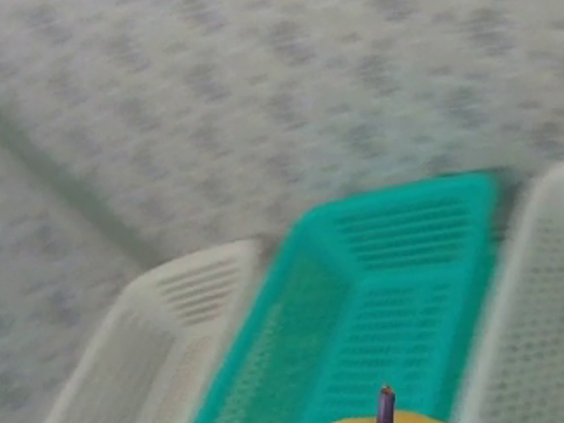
The camera sees the surface at <265, 406> at a depth of 0.697m.
The depth of the surface at <422, 68> is 0.598m.
Between the surface at <531, 33> and the surface at <286, 136>, the greater distance from the camera belongs to the surface at <286, 136>.
Straight-line distance, the surface at <286, 136> to the surface at <422, 68>: 0.183m.
